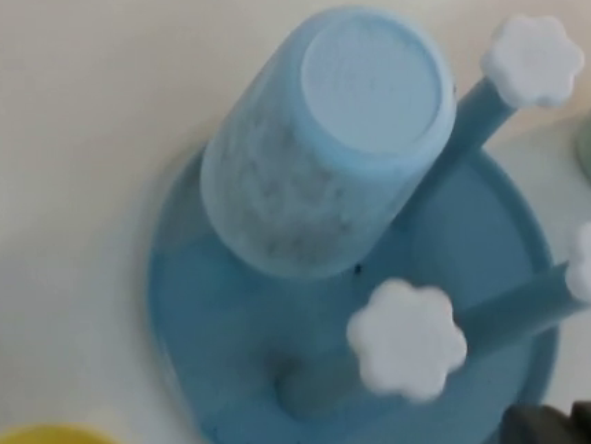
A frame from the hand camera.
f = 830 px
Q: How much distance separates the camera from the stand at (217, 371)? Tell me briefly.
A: 0.372 m, roughly.
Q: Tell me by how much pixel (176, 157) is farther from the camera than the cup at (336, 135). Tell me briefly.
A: Looks like 0.140 m.
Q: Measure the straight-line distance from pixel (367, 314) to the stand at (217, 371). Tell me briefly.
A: Close to 0.148 m.
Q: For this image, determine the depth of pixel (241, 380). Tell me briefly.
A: Depth: 0.373 m.
